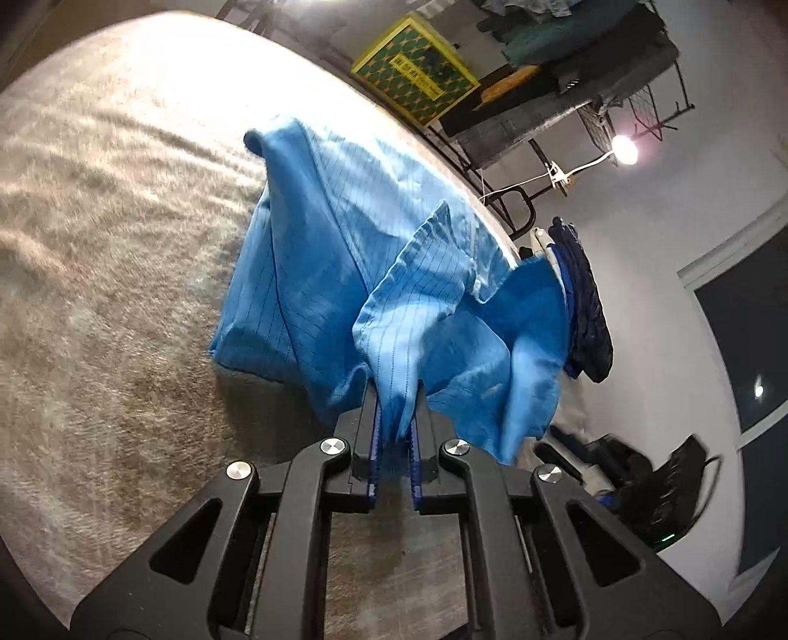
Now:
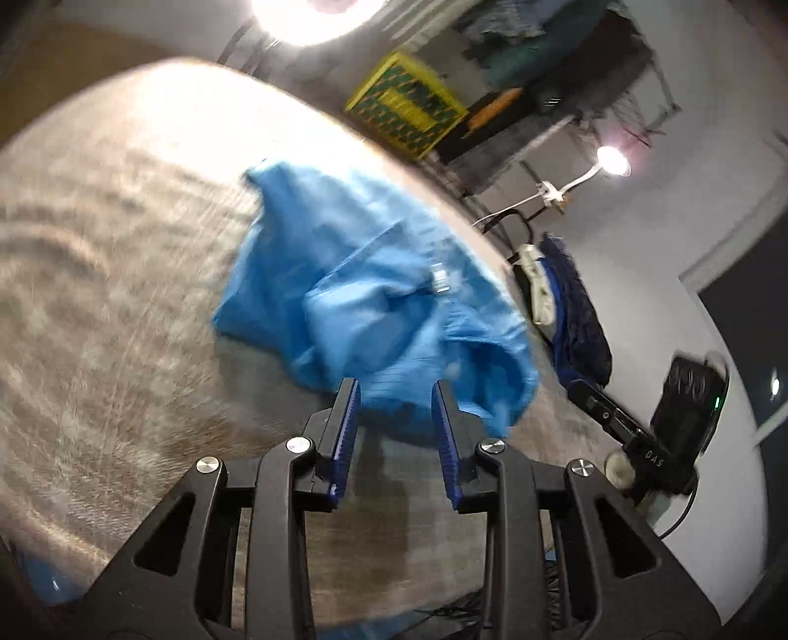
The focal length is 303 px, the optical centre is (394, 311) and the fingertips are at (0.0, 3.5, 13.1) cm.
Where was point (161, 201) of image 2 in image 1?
[138, 173]
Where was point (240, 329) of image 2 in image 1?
[248, 358]
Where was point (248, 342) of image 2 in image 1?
[260, 377]
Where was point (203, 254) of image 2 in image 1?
[194, 247]
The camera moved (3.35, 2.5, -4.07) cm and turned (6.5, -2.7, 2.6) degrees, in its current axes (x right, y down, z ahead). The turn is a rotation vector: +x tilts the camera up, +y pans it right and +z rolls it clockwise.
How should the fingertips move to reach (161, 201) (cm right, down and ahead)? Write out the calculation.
Match in image 1: (138, 173)
Lens distortion: significant, but it mostly cancels in the depth
Without the rotation = (138, 173) rotated by (-6.5, 2.7, -2.6) degrees = (166, 227)
Disparity in y = 227 − 201 = 26 px
Pixels from centre = 227 − 311 = -84 px
Depth = (focal length × move down − pixels from centre × move ahead) ÷ disparity = (303 × 2.5 − (-84) × (-4.07)) ÷ 26 = (757.5 − 341.88) ÷ 26 = 415.62 ÷ 26 = 16.0 cm
Right of the camera ≈ -16.8 cm
Down from the camera ≈ -8.0 cm
From the fingertips = (right, down, depth) − fingertips = (-16.8, -8.0, 16.0) − (0.0, 3.5, 13.1) = (-16.8, -11.5, 2.9) cm
Between the fingers? no
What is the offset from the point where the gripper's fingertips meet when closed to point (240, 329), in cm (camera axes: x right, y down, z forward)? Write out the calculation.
Match in image 1: (248, 358)
Lens distortion: small
Without the rotation = (248, 358) rotated by (-6.5, 2.7, -2.6) degrees = (265, 399)
Disparity in y = 399 − 329 = 70 px
Pixels from centre = 399 − 311 = 88 px
Depth = (focal length × move down − pixels from centre × move ahead) ÷ disparity = (303 × 2.5 − 88 × (-4.07)) ÷ 70 = (757.5 − (-358.16)) ÷ 70 = 1115.66 ÷ 70 = 15.9 cm
Right of the camera ≈ -8.9 cm
Down from the camera ≈ 1.0 cm
From the fingertips = (right, down, depth) − fingertips = (-8.9, 1.0, 15.9) − (0.0, 3.5, 13.1) = (-8.9, -2.5, 2.8) cm
Between the fingers? no
